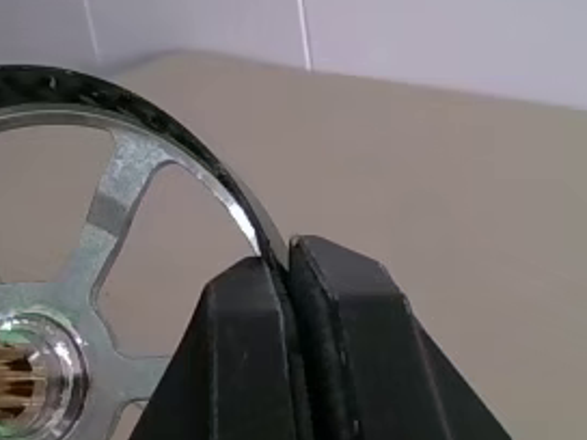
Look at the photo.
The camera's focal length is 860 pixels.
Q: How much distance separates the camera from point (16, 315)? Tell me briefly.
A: The distance from the camera to point (16, 315) is 108 mm.
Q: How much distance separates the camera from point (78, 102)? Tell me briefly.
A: The distance from the camera to point (78, 102) is 109 mm.
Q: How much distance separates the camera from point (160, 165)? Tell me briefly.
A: The distance from the camera to point (160, 165) is 107 mm.
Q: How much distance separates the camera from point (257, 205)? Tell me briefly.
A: The distance from the camera to point (257, 205) is 97 mm.
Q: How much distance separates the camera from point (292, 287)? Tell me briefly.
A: The distance from the camera to point (292, 287) is 88 mm.
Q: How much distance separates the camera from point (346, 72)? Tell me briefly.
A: The distance from the camera to point (346, 72) is 732 mm.
